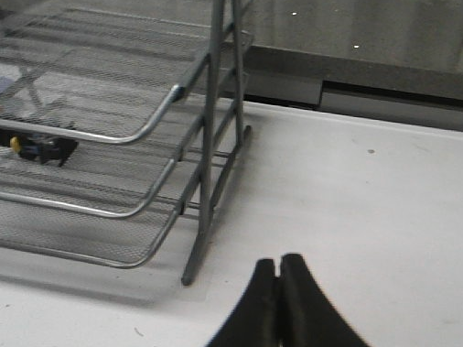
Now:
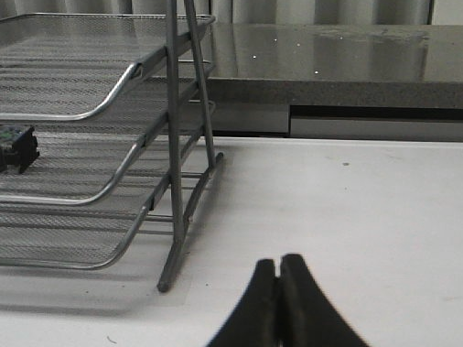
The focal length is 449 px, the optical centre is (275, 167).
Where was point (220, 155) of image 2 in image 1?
[248, 128]
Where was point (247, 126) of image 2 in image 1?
[277, 94]
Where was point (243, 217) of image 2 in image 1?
[265, 206]
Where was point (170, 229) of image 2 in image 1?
[197, 214]
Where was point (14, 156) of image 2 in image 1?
[55, 151]
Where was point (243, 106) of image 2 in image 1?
[276, 75]
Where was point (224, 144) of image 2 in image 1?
[253, 112]
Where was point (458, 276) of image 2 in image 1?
out of view
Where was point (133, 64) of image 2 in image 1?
[175, 86]
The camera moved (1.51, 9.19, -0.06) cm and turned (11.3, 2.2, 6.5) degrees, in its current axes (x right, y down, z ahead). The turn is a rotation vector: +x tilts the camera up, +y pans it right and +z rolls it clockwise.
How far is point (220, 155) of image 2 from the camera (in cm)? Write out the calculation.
Same point in image 1: (248, 128)
Lens distortion: small
With the camera's turn undone = (248, 128) rotated by (-11.3, -2.2, -6.5) degrees = (231, 221)
Parallax in y = 221 - 155 = 66 px
Pixels from centre = 221 - 167 = 54 px
Depth = (focal length × move down - pixels from centre × move ahead) / parallax = (449 × 9.19 - 54 × (-0.06)) / 66 = (4126.31 - (-3.24)) / 66 = 4129.55 / 66 = 62.6 cm
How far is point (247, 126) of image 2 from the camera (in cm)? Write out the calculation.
Same point in image 1: (277, 94)
Lens distortion: small
With the camera's turn undone = (277, 94) rotated by (-11.3, -2.2, -6.5) degrees = (257, 184)
Parallax in y = 184 - 126 = 58 px
Pixels from centre = 184 - 167 = 17 px
Depth = (focal length × move down - pixels from centre × move ahead) / parallax = (449 × 9.19 - 17 × (-0.06)) / 58 = (4126.31 - (-1.02)) / 58 = 4127.33 / 58 = 71.2 cm
